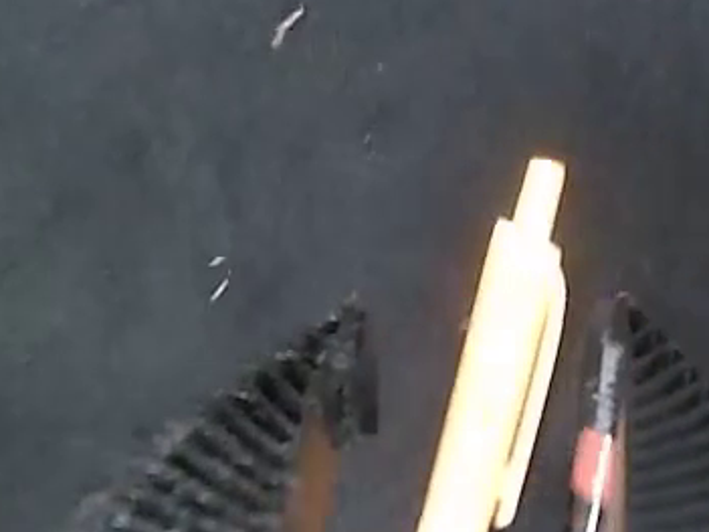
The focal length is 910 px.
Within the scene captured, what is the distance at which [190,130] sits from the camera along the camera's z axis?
0.472ft

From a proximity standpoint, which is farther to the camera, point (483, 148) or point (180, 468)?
point (483, 148)

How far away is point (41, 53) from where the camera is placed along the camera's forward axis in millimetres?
144

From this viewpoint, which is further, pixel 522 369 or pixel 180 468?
pixel 522 369

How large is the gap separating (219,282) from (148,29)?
1.59 inches

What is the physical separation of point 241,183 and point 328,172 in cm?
1.4

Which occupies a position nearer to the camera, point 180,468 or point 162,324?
point 180,468

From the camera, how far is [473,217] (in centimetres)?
14.3

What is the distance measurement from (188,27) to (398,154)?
3.7 centimetres

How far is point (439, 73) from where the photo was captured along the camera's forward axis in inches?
5.43

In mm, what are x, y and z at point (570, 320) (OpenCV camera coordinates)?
(35, 9, 146)

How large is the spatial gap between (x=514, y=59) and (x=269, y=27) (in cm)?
3.7

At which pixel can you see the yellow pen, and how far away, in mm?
(485, 429), 146 mm

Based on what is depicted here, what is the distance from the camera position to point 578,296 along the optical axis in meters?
0.14

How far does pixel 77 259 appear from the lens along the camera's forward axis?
0.496ft

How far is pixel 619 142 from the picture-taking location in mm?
137

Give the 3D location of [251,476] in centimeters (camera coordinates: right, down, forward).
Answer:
(-1.1, 2.2, 10.1)

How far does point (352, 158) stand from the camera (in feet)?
0.47
